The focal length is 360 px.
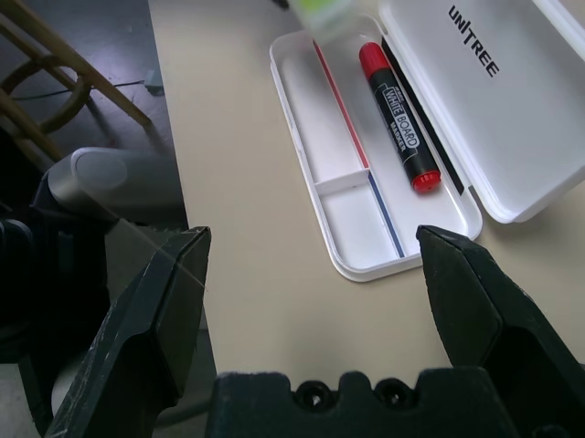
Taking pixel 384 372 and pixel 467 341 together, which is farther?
pixel 384 372

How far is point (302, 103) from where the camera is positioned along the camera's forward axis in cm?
27.0

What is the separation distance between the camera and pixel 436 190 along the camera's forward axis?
0.724 feet

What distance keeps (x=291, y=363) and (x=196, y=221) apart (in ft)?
0.368

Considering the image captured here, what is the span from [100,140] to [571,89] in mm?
1395

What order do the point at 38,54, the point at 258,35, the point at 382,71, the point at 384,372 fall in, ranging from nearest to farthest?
the point at 384,372 → the point at 382,71 → the point at 258,35 → the point at 38,54

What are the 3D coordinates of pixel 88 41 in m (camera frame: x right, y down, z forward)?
(-0.825, -0.736, 1.480)

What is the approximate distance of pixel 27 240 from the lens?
333 millimetres

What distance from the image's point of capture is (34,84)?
4.612ft

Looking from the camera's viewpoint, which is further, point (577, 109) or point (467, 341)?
point (577, 109)

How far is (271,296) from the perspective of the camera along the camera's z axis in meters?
0.217

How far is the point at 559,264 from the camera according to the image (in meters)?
0.196

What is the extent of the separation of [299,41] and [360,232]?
0.562ft

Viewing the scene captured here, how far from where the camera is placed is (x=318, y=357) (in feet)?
0.651

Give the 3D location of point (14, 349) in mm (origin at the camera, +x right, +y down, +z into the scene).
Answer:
(-254, 122, 332)

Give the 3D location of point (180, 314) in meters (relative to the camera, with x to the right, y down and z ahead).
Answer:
(-0.028, 0.025, 0.093)

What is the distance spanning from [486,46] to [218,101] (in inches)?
7.44

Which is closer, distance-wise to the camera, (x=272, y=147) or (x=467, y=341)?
(x=467, y=341)

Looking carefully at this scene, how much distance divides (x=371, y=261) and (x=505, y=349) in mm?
135

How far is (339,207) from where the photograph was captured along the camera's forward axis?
0.230m

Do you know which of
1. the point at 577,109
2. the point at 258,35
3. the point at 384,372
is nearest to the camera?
the point at 577,109

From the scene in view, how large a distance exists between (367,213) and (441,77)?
98 mm

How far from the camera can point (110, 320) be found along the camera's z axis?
0.080 m
